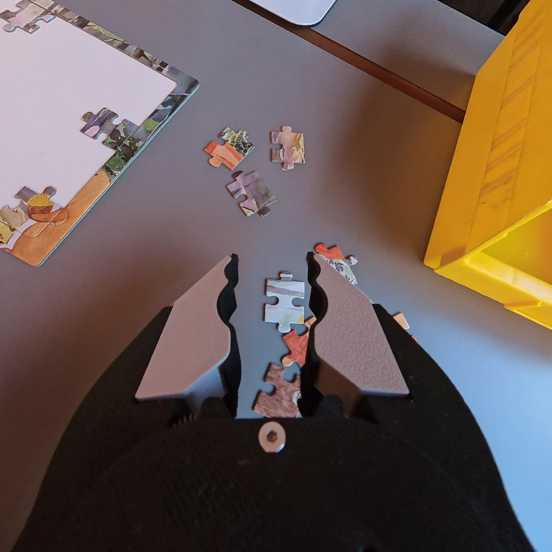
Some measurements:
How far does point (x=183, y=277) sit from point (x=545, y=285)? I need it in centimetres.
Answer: 25.6 centimetres.
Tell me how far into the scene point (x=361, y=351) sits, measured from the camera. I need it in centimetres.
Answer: 7.4 centimetres.
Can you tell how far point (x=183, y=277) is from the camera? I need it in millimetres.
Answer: 181 millimetres.
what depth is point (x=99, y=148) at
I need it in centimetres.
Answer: 19.7 centimetres.
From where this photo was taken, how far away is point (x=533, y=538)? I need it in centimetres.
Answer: 16.6 centimetres.
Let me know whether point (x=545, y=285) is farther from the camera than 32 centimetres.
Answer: No.
